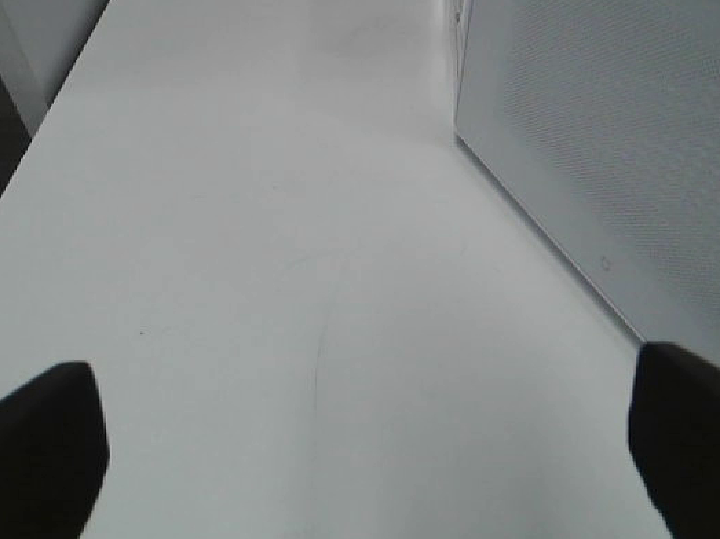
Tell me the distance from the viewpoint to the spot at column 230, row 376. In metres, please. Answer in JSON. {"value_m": 0.417}
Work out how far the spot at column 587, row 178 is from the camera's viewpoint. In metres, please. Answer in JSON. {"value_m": 0.409}
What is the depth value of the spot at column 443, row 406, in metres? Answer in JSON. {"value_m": 0.405}
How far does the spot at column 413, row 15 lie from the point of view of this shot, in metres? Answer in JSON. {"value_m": 0.671}
